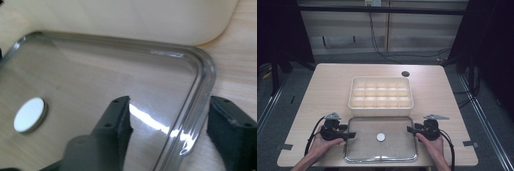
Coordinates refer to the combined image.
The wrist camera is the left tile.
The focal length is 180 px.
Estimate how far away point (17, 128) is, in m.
0.16
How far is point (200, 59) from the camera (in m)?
0.14
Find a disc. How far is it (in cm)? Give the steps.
Location: (30, 114)
Edge pixels: (15, 130), (44, 101)
Size in pixels = sqrt((44 - 15)**2 + (130 - 101)**2) = 41 px
Physical size ~ 3.6 cm
Distance = focal length * physical size / size in pixels = 180 * 3.6 / 41 = 15.8 cm
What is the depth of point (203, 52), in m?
0.14
